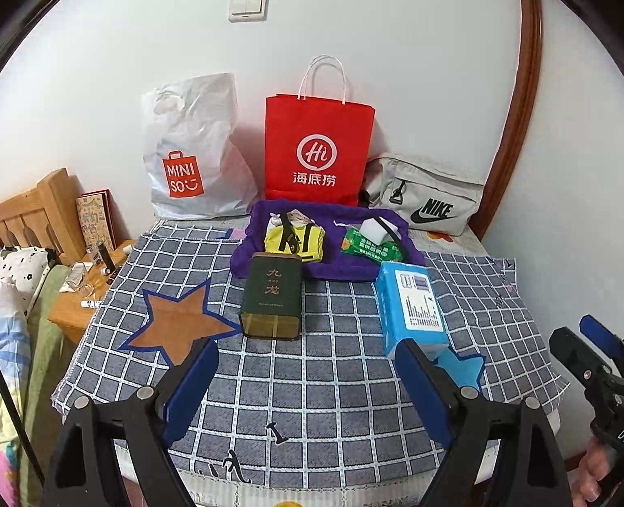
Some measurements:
Taking depth into account, the spot at 387,223 and the spot at 287,450 are 45 cm apart.
As far as I can tell, the spot at 347,132 is 49 cm from the camera.
In the depth comparison of the spot at 207,332 and the spot at 287,450, the closer one is the spot at 287,450.
